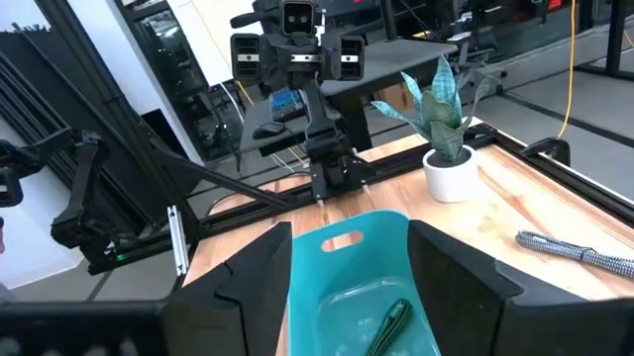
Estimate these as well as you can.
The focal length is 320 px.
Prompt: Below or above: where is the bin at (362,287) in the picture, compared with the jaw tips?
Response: below

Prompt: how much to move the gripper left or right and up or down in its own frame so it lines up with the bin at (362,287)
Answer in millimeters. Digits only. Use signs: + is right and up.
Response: (48, -268)

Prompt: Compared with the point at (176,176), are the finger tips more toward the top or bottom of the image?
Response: bottom

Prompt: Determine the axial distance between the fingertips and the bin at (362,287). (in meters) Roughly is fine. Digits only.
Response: 0.30

